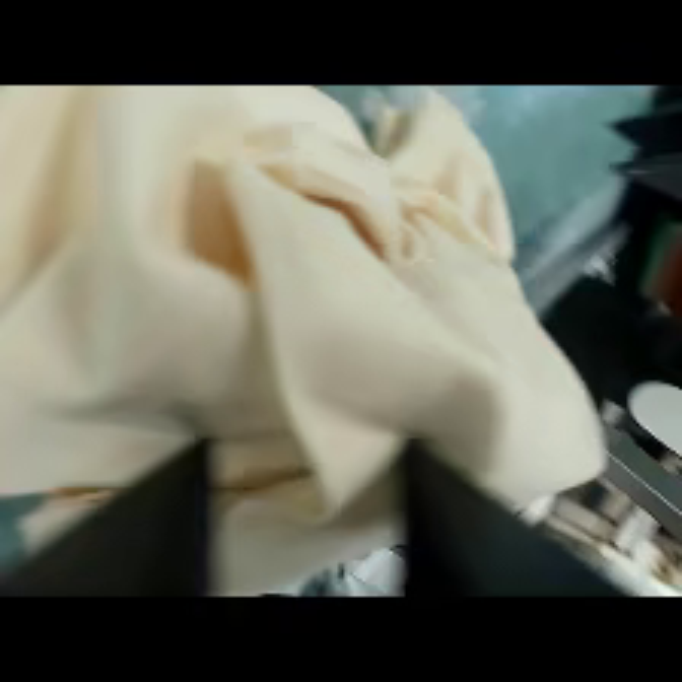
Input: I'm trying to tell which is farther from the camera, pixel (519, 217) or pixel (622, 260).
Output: pixel (622, 260)
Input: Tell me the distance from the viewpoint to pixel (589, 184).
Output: 0.568 meters
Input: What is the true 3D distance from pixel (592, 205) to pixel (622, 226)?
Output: 0.100 meters
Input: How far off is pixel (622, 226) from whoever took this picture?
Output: 0.676 meters
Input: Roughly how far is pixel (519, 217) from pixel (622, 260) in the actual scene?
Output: 0.250 meters
